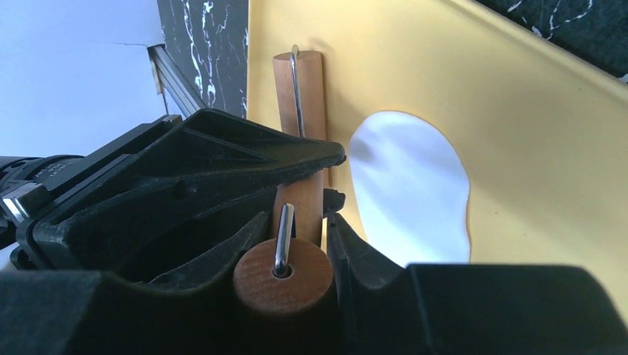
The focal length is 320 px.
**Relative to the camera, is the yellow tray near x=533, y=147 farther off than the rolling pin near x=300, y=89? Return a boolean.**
false

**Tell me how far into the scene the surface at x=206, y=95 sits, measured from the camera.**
41.7 centimeters

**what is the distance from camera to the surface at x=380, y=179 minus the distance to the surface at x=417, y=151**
3.1 centimeters

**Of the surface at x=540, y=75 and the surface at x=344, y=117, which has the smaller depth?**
the surface at x=540, y=75

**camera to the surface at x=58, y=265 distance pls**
10.2 centimeters

